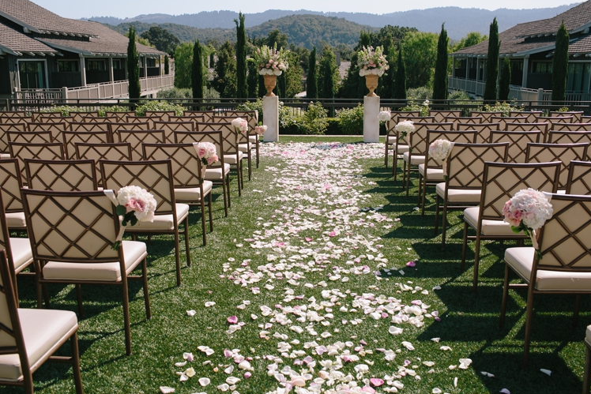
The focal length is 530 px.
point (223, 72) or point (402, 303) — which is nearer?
point (402, 303)

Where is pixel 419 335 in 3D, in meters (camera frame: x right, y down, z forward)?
(0.97, 1.08, 4.11)

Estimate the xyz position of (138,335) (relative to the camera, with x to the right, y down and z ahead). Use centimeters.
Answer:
(-122, 108, 410)

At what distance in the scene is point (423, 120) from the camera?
8924mm

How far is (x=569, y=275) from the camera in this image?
12.2 ft

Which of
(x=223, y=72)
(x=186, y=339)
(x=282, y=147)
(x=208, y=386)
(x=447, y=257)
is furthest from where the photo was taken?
(x=223, y=72)

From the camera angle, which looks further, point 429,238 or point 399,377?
point 429,238

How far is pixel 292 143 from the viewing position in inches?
578

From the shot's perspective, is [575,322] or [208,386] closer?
[208,386]

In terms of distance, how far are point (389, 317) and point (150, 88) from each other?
127ft

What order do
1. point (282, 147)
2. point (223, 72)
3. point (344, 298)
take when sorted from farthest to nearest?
point (223, 72), point (282, 147), point (344, 298)

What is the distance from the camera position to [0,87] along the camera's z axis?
83.2 ft

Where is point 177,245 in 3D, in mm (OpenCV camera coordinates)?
(-1114, 462, 4971)

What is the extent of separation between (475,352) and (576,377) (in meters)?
0.65

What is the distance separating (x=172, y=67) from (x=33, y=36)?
36.7 metres

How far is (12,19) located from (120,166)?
2780 cm

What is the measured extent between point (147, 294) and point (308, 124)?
43.0ft

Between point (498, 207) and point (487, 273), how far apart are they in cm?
86

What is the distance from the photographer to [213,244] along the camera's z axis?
20.6 ft

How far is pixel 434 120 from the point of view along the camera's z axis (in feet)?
29.1

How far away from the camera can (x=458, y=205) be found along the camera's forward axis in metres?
6.49

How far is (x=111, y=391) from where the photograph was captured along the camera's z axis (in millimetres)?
3376

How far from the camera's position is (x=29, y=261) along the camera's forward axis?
4154mm
